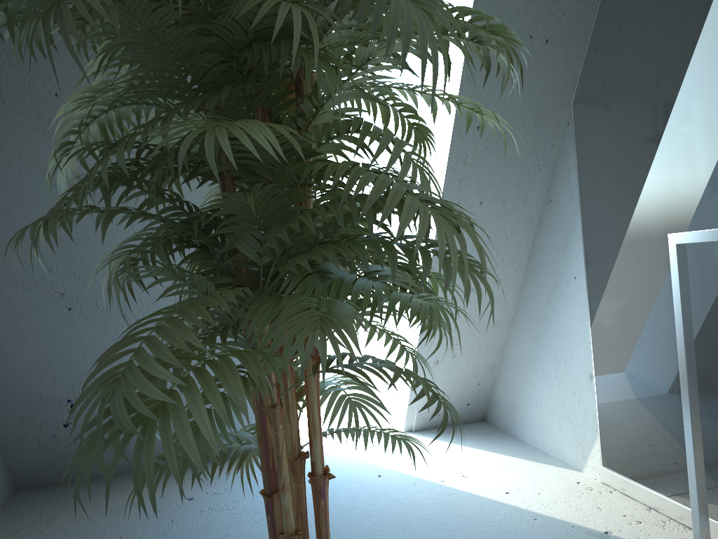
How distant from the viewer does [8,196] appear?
6.43ft

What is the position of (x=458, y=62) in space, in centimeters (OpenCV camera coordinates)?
(33, -69, 208)

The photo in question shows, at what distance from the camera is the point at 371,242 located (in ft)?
2.83

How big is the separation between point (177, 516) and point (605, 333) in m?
1.66

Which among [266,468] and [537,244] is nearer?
[266,468]

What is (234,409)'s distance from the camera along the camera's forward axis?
3.25 ft

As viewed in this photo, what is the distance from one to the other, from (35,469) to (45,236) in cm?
208

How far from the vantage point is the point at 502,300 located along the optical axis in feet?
8.98

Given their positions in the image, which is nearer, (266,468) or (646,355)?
(266,468)

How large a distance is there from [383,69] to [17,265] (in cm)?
163

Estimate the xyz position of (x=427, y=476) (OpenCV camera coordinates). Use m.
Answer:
(0.27, 0.82, 2.46)

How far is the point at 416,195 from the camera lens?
2.88 ft

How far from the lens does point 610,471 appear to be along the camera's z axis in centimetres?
218

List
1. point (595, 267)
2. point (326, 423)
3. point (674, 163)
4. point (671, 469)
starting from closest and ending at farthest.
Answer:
point (674, 163)
point (671, 469)
point (595, 267)
point (326, 423)

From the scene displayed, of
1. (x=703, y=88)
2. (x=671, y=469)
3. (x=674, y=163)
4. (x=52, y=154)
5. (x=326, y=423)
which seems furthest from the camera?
(x=326, y=423)

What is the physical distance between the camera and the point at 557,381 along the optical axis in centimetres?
248

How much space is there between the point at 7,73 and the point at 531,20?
1.59 m

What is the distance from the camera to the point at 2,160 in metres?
1.89

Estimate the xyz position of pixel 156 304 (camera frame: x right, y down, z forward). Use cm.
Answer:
(-76, 13, 233)

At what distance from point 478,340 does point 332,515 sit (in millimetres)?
1092

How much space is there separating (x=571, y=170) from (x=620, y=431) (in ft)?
3.06

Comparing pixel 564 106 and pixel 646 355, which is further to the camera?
pixel 564 106

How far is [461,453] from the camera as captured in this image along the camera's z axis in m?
2.71
